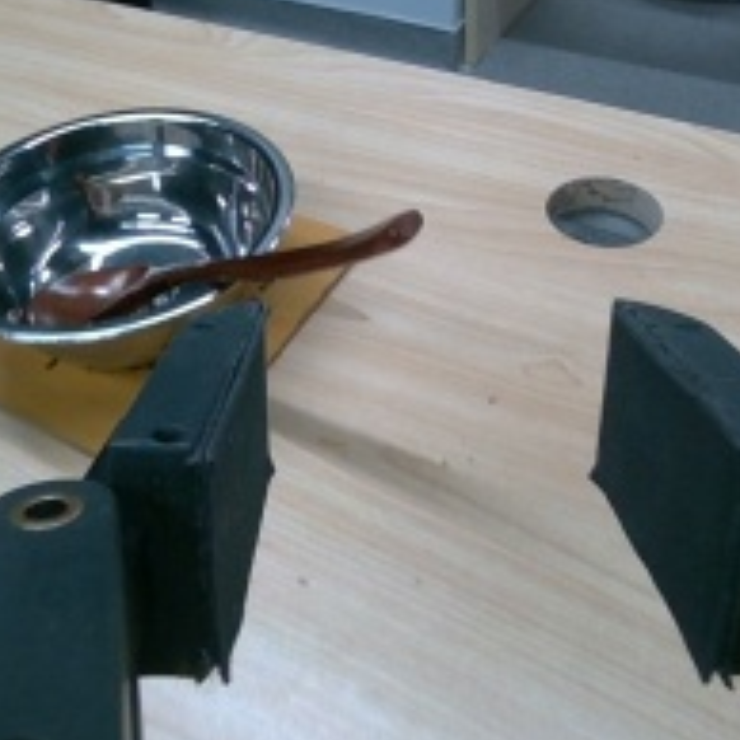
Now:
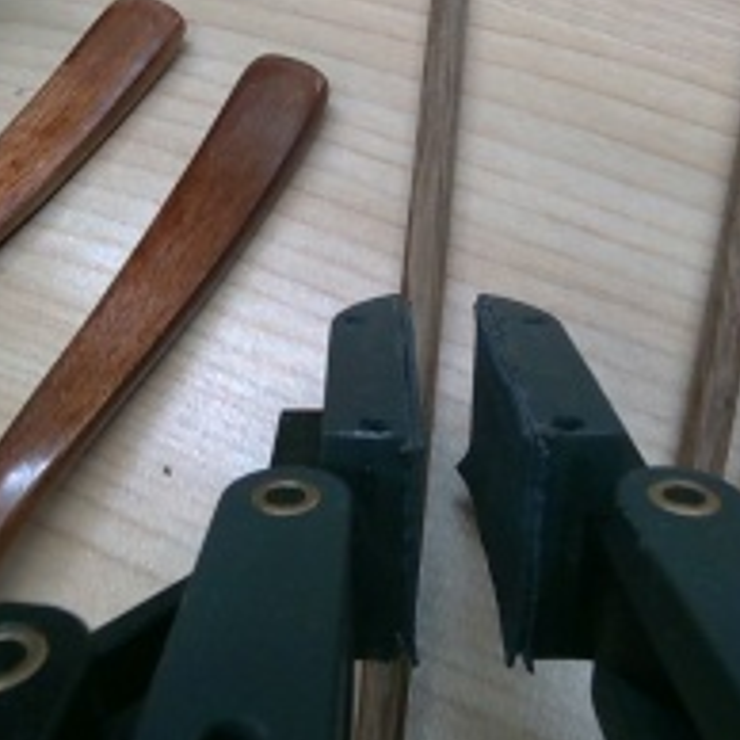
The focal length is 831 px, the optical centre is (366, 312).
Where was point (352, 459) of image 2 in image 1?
on the gripper
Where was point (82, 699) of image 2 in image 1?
on the gripper
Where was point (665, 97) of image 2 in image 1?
out of view
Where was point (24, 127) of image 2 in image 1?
out of view
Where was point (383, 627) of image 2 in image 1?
on the gripper
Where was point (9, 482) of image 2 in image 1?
out of view
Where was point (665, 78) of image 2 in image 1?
out of view
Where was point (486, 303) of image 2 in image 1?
on the gripper
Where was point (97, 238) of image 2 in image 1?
out of view
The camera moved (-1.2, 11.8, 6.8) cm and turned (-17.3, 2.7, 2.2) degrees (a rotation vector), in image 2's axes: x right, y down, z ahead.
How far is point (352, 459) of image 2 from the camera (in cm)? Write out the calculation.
In image 1: it moves with the camera, so can't triangulate
Estimated depth: about 7.4 cm
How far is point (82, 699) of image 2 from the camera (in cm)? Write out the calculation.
In image 1: it moves with the camera, so can't triangulate
Estimated depth: about 5.4 cm
